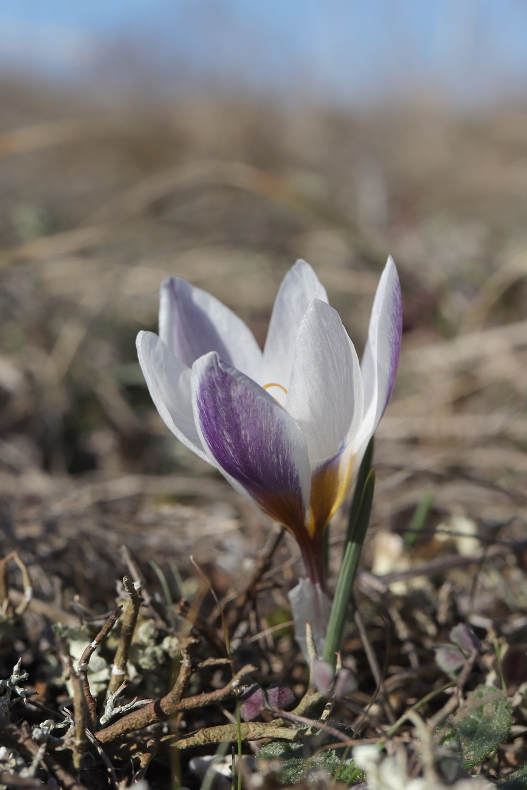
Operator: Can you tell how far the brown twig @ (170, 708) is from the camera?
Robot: 0.145 m.
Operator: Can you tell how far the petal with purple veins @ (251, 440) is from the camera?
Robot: 0.135 m.
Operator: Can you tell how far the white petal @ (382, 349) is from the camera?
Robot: 0.138 m.
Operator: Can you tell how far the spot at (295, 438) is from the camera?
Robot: 0.136 m.
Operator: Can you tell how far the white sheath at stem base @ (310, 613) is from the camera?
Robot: 0.154 m.
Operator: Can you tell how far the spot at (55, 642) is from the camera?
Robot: 0.170 m.
